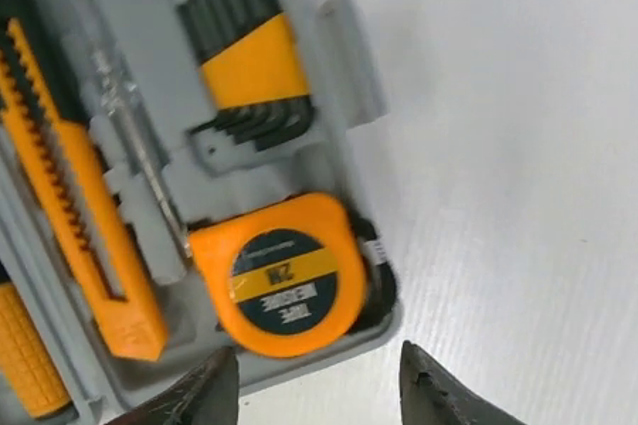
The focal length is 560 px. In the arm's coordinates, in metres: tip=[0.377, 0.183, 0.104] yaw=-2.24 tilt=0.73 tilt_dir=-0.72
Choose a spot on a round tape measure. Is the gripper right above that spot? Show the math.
Round tape measure: pixel (281, 278)
Going straight down, the gripper lands at: (316, 311)
Error right in the image ≈ -0.013 m
Error up in the image ≈ 0.013 m
Image right, in the arm's axes = (cos(yaw), sin(yaw)) = (cos(-2.24), sin(-2.24)) = (-0.620, -0.784)
Image up, in the arm's axes = (-sin(yaw), cos(yaw)) = (0.784, -0.620)
Move = error right · image right + error up · image up = -0.013 · (-0.620, -0.784) + 0.013 · (0.784, -0.620) = (0.018, 0.002) m
Goal = tip + move = (0.377, 0.183) + (0.018, 0.002) = (0.395, 0.185) m
Length of the move = √(0.018² + 0.002²) = 0.018 m
Lined up (within 0.02 m)? 0.018 < 0.02, so yes
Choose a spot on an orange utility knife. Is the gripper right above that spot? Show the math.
Orange utility knife: pixel (67, 177)
Going straight down, the gripper lands at: (316, 311)
Error right in the image ≈ -0.090 m
Error up in the image ≈ 0.049 m
Image right, in the arm's axes = (cos(yaw), sin(yaw)) = (cos(-2.24), sin(-2.24)) = (-0.620, -0.784)
Image up, in the arm's axes = (-sin(yaw), cos(yaw)) = (0.784, -0.620)
Move = error right · image right + error up · image up = -0.090 · (-0.620, -0.784) + 0.049 · (0.784, -0.620) = (0.094, 0.040) m
Goal = tip + move = (0.377, 0.183) + (0.094, 0.040) = (0.471, 0.223) m
Length of the move = √(0.094² + 0.040²) = 0.102 m
Lined up (within 0.02 m)? 0.102 ≥ 0.02, so no
